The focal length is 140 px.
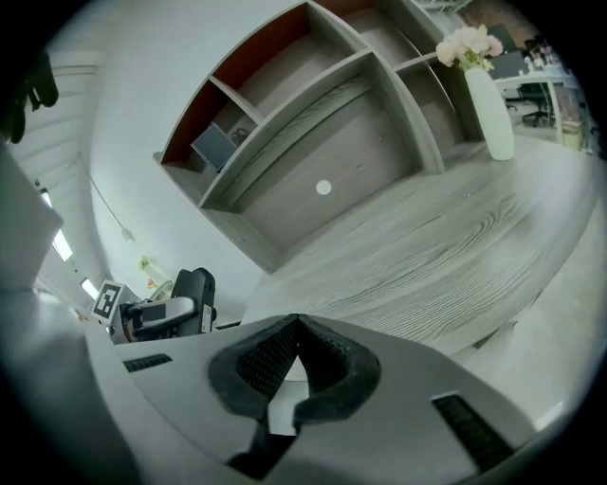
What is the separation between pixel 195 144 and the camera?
275 mm

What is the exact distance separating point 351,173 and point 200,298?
482mm

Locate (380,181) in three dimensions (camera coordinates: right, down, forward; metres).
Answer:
(0.250, -0.201, 0.406)

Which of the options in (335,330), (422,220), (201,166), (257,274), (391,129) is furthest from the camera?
(257,274)

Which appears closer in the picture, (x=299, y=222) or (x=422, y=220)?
(x=422, y=220)

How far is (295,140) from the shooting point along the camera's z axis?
1.186ft

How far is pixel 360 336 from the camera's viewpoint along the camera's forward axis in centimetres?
7.3

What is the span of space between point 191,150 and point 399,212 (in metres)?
0.677

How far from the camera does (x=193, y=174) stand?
0.408m

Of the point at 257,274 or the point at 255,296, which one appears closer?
the point at 255,296

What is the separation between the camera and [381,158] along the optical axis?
1.205 ft

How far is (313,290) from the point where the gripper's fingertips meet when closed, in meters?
0.198

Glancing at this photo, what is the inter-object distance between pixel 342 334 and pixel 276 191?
0.472 meters

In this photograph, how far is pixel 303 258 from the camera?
433 millimetres

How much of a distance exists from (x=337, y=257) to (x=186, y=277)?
11.61 inches

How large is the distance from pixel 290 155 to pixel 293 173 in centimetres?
5.7

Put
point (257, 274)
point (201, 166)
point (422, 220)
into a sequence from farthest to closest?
point (257, 274) → point (201, 166) → point (422, 220)

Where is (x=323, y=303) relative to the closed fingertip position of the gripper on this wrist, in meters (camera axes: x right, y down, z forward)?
(0.046, 0.056, 0.143)

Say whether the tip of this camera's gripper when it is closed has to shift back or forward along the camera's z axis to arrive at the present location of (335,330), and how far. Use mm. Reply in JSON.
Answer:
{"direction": "back", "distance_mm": 22}

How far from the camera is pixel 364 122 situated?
1.040 ft

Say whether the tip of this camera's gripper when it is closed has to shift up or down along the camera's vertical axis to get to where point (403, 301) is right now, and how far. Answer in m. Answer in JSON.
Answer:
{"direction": "down", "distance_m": 0.021}

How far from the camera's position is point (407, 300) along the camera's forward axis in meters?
0.153

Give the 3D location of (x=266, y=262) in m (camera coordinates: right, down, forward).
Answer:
(-0.133, 0.068, 0.508)

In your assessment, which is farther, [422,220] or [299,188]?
[299,188]

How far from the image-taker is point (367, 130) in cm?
32.8

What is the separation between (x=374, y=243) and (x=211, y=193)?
45.1cm

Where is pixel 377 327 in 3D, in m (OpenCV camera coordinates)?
(0.096, 0.106, 0.156)
